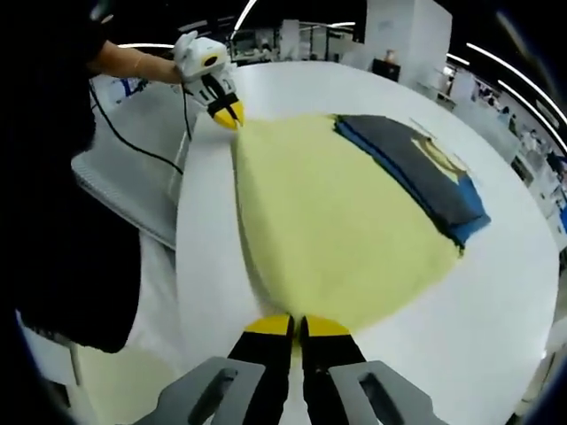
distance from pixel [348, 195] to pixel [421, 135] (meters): 0.322
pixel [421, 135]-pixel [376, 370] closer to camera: pixel [376, 370]
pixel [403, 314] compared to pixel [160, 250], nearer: pixel [403, 314]
